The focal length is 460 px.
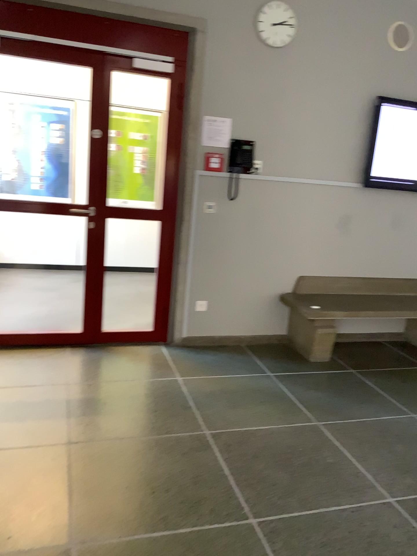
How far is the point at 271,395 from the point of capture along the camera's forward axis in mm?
3064

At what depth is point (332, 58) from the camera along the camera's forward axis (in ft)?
12.0

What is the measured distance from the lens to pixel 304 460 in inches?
93.3

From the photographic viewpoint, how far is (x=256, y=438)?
2.53 metres

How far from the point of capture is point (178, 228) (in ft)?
12.0

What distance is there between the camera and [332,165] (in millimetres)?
3885

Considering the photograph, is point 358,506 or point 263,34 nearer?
point 358,506

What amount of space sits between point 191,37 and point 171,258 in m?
1.64

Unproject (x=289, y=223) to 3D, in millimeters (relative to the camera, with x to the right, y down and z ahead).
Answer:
(683, -406, 3896)

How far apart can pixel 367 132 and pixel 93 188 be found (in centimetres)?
229

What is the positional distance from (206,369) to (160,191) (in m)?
1.39

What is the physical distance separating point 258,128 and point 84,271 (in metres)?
1.75

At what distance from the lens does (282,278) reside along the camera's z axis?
3988mm

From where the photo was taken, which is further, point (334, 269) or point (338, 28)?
point (334, 269)

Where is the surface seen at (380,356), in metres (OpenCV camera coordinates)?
(1.45, 0.71, 3.90)

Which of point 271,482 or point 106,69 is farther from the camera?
point 106,69

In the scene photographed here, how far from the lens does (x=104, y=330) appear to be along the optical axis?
3.70 metres

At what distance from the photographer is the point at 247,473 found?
223cm

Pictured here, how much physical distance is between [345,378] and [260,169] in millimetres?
1740

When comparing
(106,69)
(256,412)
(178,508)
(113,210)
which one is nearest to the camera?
(178,508)

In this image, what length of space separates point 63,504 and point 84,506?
0.29 ft

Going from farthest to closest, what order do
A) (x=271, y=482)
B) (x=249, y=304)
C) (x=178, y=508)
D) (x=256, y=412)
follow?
(x=249, y=304), (x=256, y=412), (x=271, y=482), (x=178, y=508)

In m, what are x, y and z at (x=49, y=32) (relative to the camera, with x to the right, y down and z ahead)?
(-1.06, -1.60, 3.10)
